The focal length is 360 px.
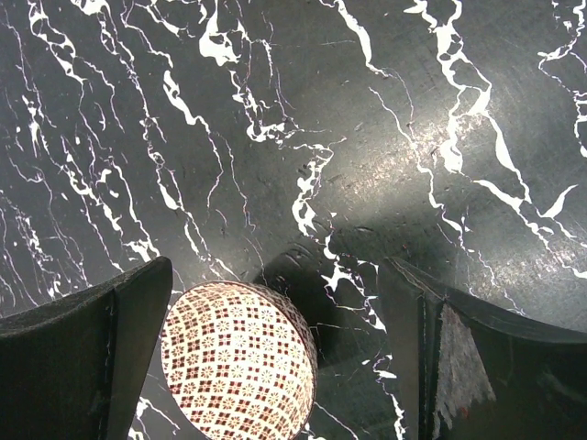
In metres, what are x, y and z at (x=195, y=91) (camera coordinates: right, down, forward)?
(-0.079, -0.106, 0.289)

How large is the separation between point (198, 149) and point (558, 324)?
0.276m

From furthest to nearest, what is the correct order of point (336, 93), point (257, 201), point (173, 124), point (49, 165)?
point (49, 165) > point (173, 124) > point (257, 201) > point (336, 93)

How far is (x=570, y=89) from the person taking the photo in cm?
19.7

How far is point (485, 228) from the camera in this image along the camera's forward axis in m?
0.221

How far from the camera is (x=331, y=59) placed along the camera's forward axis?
245 millimetres

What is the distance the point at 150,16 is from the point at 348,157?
208 mm

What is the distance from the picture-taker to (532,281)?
214mm

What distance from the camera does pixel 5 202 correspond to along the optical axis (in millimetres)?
398

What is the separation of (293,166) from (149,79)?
0.153 metres

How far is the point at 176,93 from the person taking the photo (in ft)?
0.973

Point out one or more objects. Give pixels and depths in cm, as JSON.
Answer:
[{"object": "bowl", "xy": [239, 360], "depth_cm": 28.2}]

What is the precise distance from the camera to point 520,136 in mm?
208

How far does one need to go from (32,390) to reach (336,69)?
0.238 meters

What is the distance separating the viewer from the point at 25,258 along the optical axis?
1.299 feet

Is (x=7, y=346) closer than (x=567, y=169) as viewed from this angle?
Yes

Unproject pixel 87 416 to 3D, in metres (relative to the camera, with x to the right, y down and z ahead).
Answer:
(-0.048, 0.045, 0.083)
